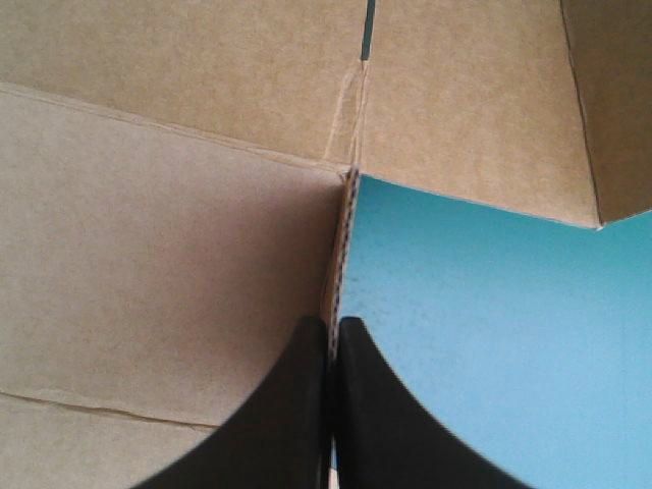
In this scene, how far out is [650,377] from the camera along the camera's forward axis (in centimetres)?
35.3

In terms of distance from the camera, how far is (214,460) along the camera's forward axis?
0.06 m

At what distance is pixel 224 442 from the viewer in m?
0.07

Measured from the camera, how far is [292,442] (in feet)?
0.23

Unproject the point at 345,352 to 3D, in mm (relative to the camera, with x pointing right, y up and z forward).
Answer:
(4, -26, 99)

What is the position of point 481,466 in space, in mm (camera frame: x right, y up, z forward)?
(20, -31, 65)

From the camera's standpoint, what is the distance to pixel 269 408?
80mm

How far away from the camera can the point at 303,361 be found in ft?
0.31

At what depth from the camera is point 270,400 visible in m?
0.08

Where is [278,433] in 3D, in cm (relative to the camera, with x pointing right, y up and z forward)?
(-0.7, -3.0, 7.2)

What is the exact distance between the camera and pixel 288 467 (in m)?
0.06

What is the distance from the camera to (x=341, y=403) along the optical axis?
9.4 centimetres
